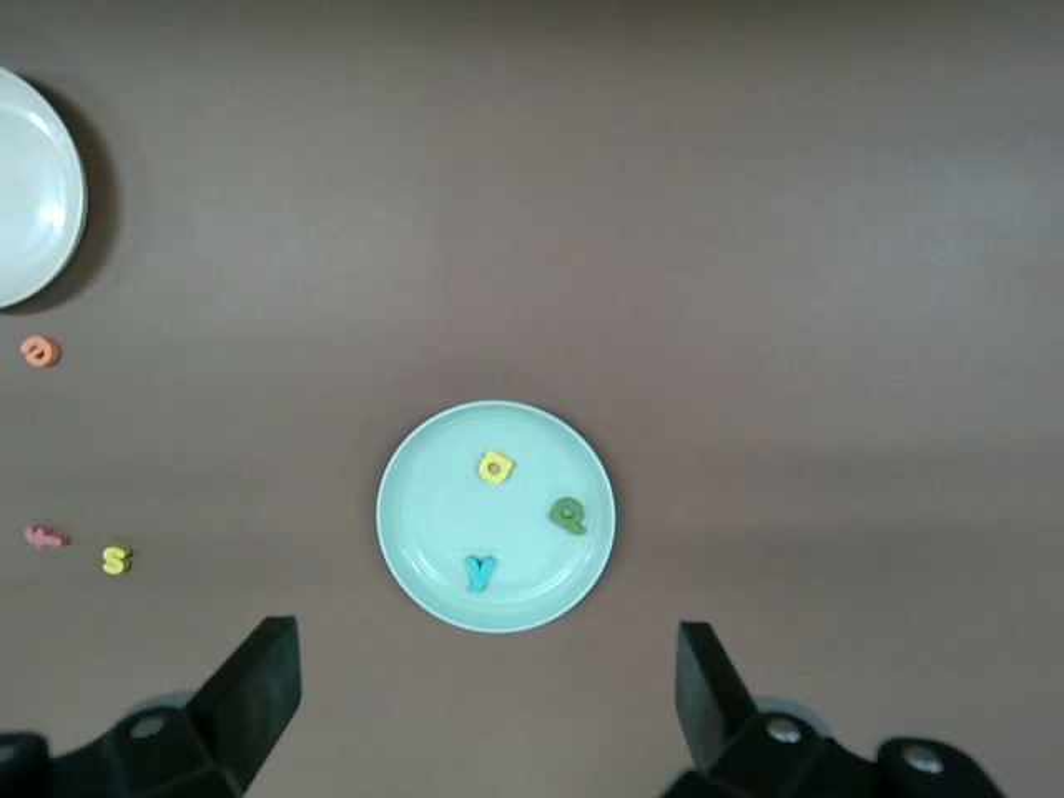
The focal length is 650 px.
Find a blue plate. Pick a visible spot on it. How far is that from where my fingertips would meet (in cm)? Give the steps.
Where the fingertips would meet: at (493, 635), depth ≈ 16.4 cm
Blue plate: at (492, 547), depth ≈ 55.8 cm
Forward = object depth - fingertip depth = 55.8 - 16.4 = 39.4 cm
Right of the fingertips ≈ -2.7 cm
Down from the fingertips ≈ 6.7 cm
Straight-line distance = √(forward² + right² + down²) = √(39.4² + (-2.7)² + 6.7²) = 40.1 cm
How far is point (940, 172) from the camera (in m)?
0.511
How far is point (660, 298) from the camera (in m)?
0.531
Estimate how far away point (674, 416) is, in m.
0.543
